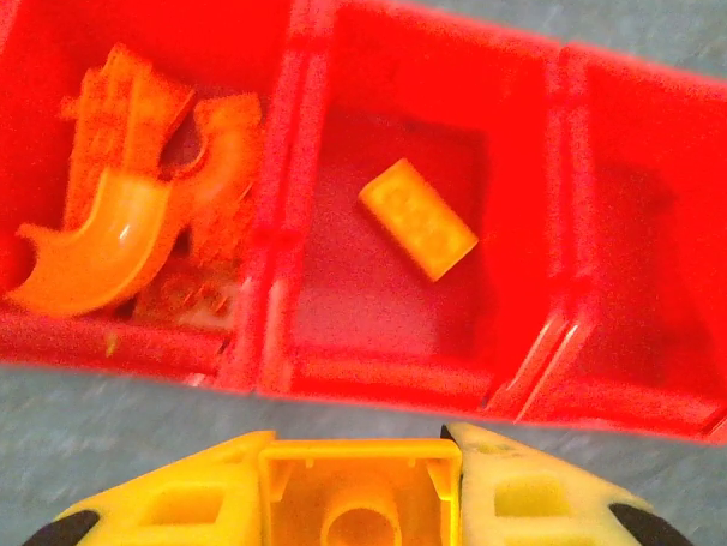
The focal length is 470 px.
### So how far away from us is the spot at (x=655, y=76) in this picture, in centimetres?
23.5

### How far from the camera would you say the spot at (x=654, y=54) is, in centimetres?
35.0

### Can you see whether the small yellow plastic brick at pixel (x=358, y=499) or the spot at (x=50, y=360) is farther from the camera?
spot at (x=50, y=360)

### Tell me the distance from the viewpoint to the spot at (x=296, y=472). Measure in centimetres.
7.5

